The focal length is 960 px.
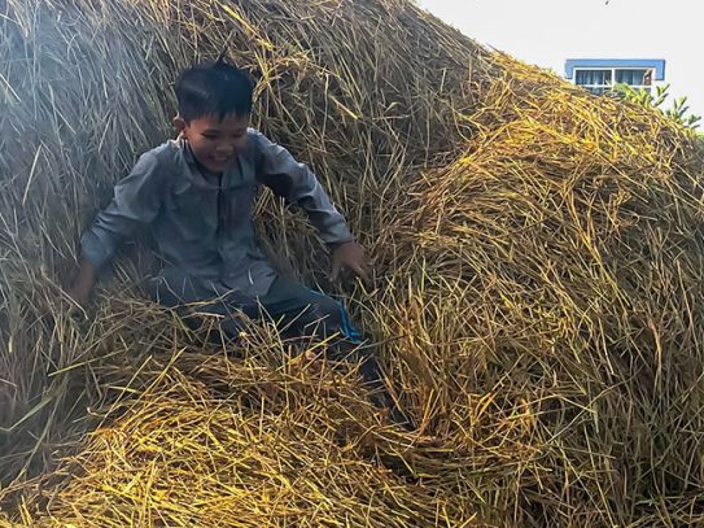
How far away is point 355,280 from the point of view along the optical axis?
9.22ft

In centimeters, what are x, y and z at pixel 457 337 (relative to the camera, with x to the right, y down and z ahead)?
(27, 19, 251)

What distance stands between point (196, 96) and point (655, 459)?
1.53m

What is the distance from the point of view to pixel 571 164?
9.29 feet

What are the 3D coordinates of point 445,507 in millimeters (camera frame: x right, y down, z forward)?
(213, 550, 2223)

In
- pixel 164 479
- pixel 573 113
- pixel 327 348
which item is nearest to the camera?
pixel 164 479

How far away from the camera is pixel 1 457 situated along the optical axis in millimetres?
2246

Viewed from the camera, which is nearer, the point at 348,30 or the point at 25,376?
the point at 25,376

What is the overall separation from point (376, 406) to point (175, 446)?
0.56 metres

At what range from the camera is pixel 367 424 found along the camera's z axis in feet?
7.72

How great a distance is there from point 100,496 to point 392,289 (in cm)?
98

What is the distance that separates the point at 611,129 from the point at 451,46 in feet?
2.33

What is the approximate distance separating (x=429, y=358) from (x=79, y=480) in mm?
895

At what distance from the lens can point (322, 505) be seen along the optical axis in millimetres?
2076

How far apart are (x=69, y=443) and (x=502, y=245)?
1.22 m

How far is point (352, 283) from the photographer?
2.81 m

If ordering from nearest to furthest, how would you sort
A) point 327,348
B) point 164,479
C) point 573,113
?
point 164,479
point 327,348
point 573,113

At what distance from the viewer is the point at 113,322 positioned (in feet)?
8.08

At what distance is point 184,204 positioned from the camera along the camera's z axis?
8.75ft

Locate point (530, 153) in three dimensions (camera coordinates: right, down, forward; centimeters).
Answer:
(54, -34, 289)

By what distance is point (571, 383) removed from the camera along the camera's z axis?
2432 millimetres

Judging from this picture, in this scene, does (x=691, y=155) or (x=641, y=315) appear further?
(x=691, y=155)

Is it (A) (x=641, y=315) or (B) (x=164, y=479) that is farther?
(A) (x=641, y=315)
